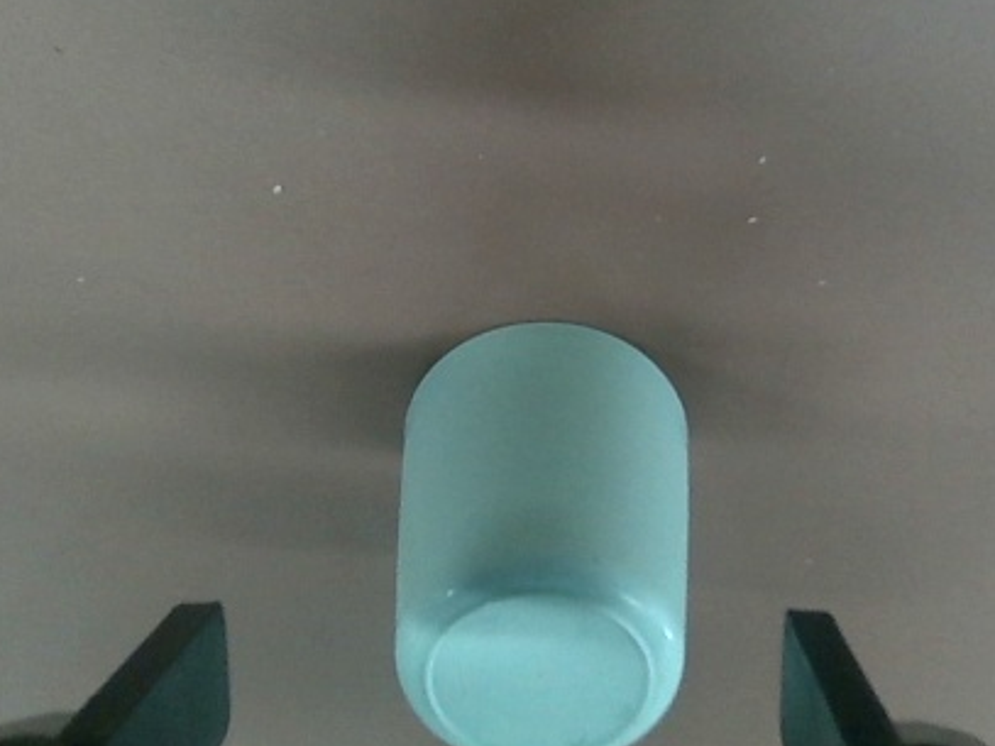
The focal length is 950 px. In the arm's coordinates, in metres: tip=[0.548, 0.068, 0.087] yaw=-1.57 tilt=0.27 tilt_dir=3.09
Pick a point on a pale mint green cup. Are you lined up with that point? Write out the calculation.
Pale mint green cup: pixel (546, 461)
Going straight down, the gripper lands at: (516, 603)
Offset right in the picture ≈ 0.005 m
Offset up in the picture ≈ 0.008 m
Picture right, in the arm's axes = (cos(yaw), sin(yaw)) = (cos(-1.57), sin(-1.57)) = (0.001, -1.000)
Picture up, in the arm's axes = (-sin(yaw), cos(yaw)) = (1.000, 0.001)
Move = offset right × picture right + offset up × picture up = 0.005 × (0.001, -1.000) + 0.008 × (1.000, 0.001) = (0.008, -0.005) m
New position = tip + move = (0.548, 0.068) + (0.008, -0.005) = (0.556, 0.063) m
Distance to move = √(0.008² + (-0.005)²) = 0.009 m
Lined up (within 0.02 m)? 0.009 < 0.02, so yes
